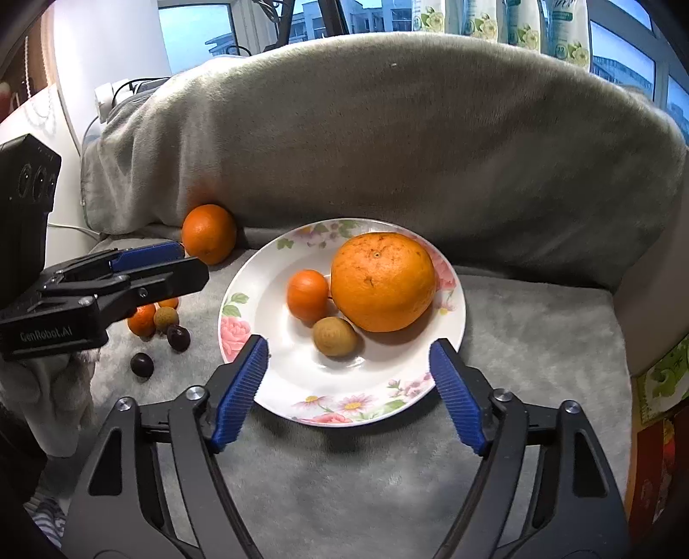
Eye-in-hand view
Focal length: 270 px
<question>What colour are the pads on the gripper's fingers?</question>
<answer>The pads on the gripper's fingers are blue.</answer>
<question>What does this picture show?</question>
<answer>A gripper is held over a floral plate of round fruit on a soft grey surface, with more fruit lying to the left.</answer>
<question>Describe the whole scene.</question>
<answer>A white plate with a flower pattern sits on a grey fabric-covered surface and holds a large orange fruit, a smaller orange one and a round brown one. More orange, brown and dark round fruits lie to the left, near a second gripper. Windows and a row of green and white packages can be seen at the back.</answer>
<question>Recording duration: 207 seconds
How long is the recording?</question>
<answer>207 seconds</answer>
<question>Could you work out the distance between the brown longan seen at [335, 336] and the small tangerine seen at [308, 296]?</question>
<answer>37 mm.</answer>
